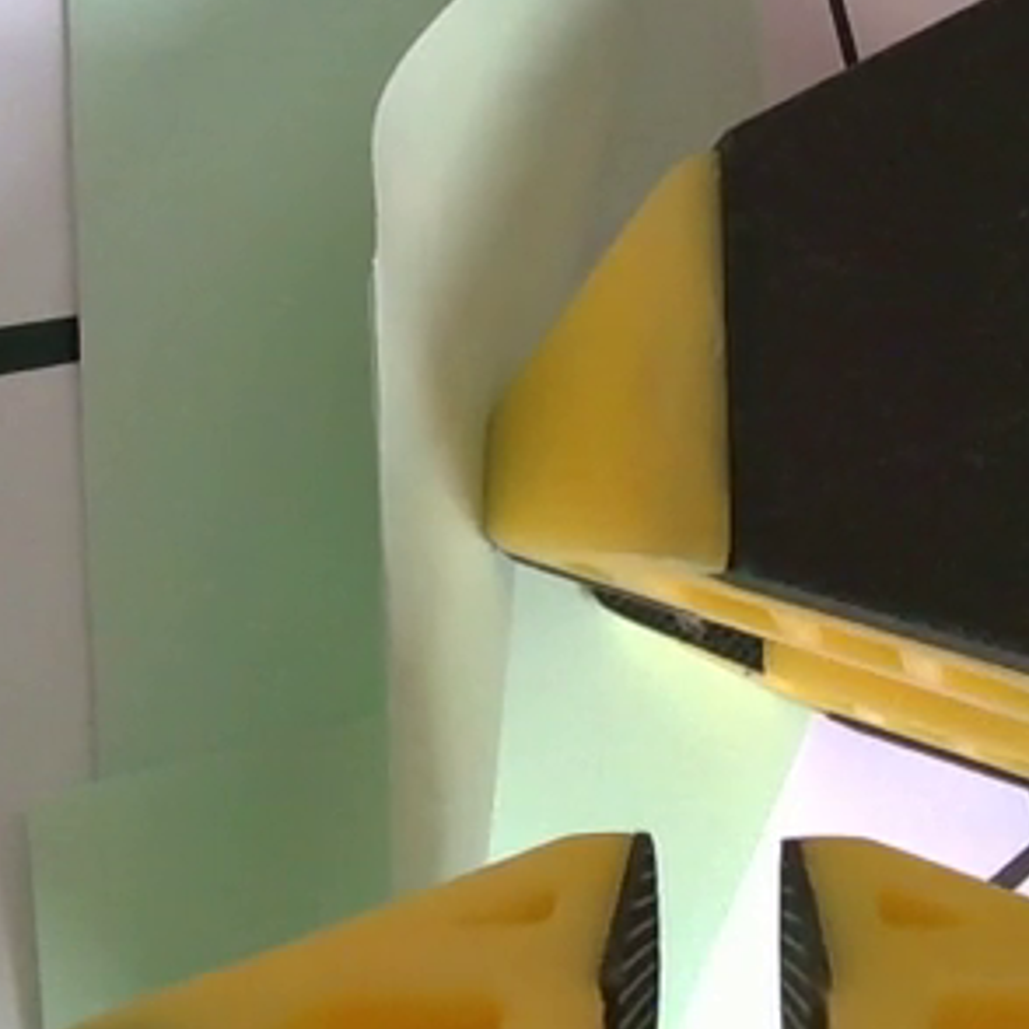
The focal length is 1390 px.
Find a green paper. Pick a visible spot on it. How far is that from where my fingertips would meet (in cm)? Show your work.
Where the fingertips would meet: pixel (721, 897), depth ≈ 9.4 cm
Green paper: pixel (173, 873), depth ≈ 11.8 cm
Ahead = object depth − fingertip depth = 11.8 − 9.4 = 2.4 cm
Right of the fingertips ≈ -4.6 cm
Down from the fingertips ≈ 0.7 cm
Distance = √(ahead² + right² + down²) = √(2.4² + (-4.6)² + 0.7²) = 5.2 cm
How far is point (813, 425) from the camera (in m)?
0.102
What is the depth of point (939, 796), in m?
0.194
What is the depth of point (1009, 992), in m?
0.071
